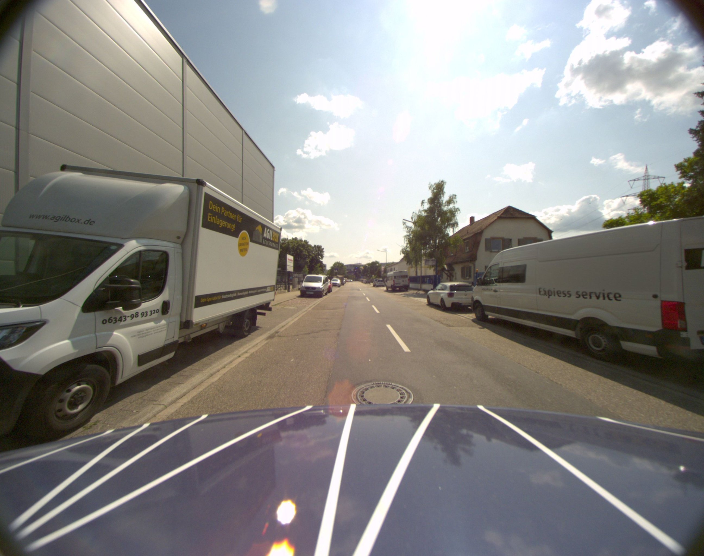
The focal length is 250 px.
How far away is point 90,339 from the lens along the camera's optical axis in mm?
2597

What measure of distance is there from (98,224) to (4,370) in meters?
1.80

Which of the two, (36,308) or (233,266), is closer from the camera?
(36,308)

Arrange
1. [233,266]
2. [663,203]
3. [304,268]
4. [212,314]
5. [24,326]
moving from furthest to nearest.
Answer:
[304,268] > [663,203] > [233,266] > [212,314] > [24,326]

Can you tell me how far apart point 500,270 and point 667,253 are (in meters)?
4.13

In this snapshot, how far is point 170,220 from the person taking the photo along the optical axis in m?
3.59

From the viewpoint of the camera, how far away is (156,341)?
3.48 meters

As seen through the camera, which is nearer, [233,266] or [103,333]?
[103,333]

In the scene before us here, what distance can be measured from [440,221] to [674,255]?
26.2 meters

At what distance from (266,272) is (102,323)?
4.63m

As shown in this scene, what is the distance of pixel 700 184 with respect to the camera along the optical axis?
9234 millimetres

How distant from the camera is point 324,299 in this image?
1958cm

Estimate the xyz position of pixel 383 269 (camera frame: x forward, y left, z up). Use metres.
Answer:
(73.87, -8.87, 3.40)

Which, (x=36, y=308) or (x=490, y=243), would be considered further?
(x=490, y=243)

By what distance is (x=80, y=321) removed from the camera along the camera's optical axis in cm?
250

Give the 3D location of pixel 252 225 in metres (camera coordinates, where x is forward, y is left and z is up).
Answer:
(5.89, 2.40, 1.32)

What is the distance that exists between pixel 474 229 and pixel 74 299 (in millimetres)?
33497

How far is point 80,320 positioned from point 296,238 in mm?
72061

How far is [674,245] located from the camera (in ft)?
12.1

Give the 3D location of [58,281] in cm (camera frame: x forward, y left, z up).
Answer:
(370, 441, -1)

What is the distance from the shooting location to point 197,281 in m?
4.06

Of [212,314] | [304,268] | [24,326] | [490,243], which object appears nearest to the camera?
[24,326]

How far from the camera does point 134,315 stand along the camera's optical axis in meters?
3.01
